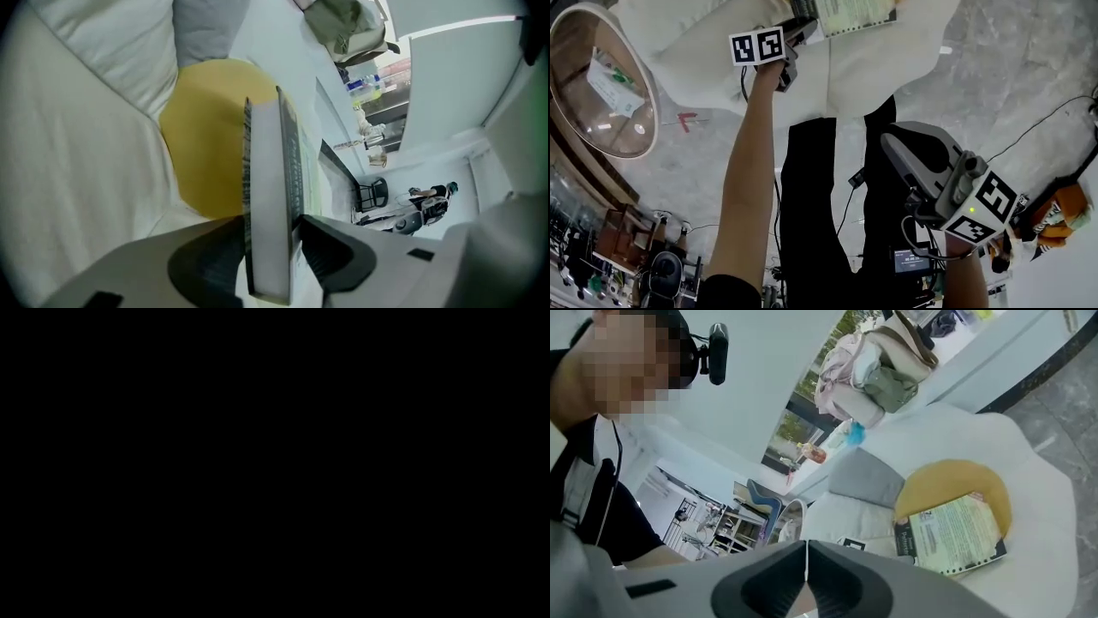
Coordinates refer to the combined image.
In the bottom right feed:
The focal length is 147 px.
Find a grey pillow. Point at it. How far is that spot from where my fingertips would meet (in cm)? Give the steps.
Where the fingertips would meet: at (801, 538), depth ≈ 10.7 cm
Grey pillow: at (865, 479), depth ≈ 59.6 cm
Forward = object depth − fingertip depth = 59.6 − 10.7 = 48.9 cm
Right of the fingertips ≈ 24.0 cm
Down from the fingertips ≈ -0.8 cm
Total distance = √(forward² + right² + down²) = √(48.9² + 24.0² + (-0.8)²) = 54.5 cm
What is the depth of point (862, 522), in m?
0.521
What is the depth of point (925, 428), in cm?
44.3
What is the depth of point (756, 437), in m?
1.252
